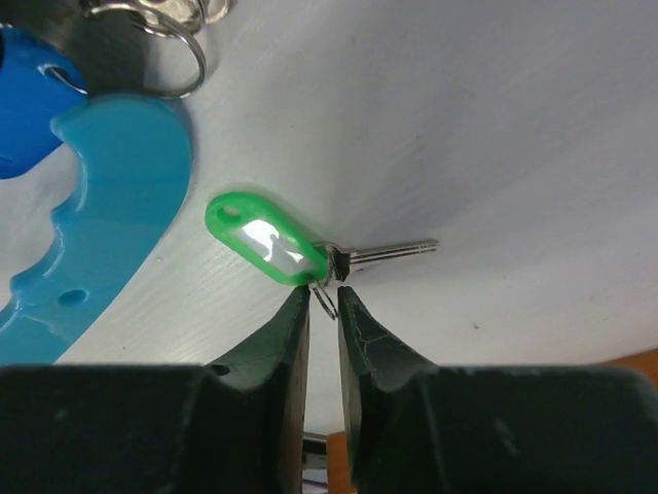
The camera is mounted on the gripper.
> Right or left: which way to slide the gripper toward the green-tagged key at (278, 242)?
left
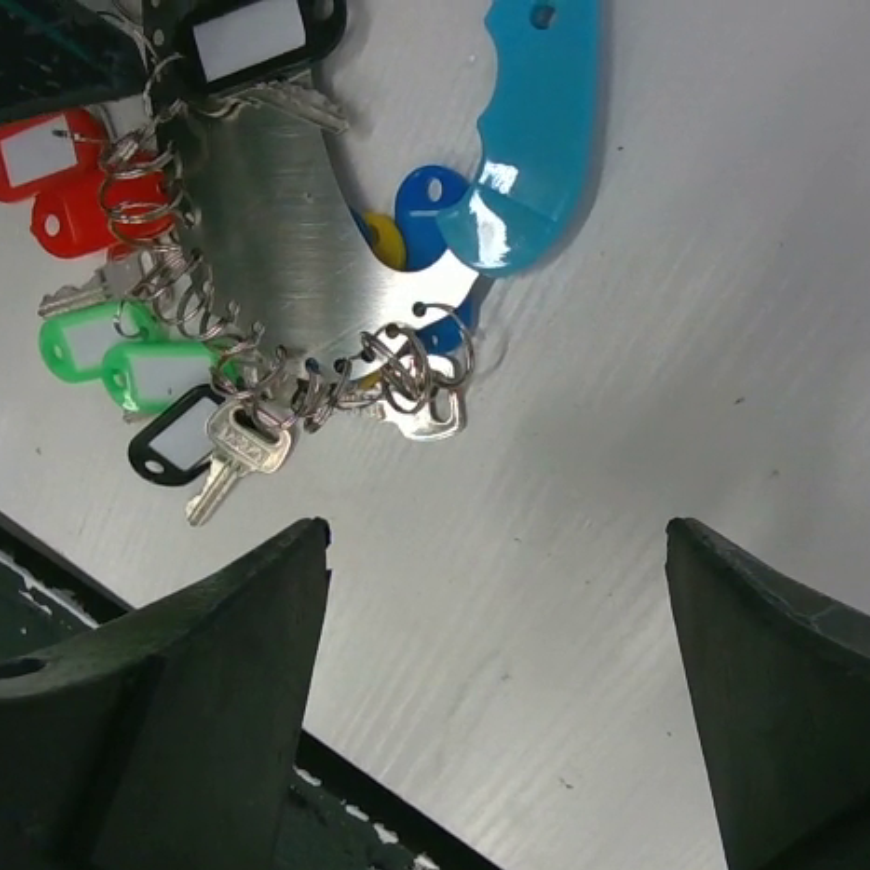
> Right or left: which way to slide the gripper toward the black tag at (172, 433)?
left
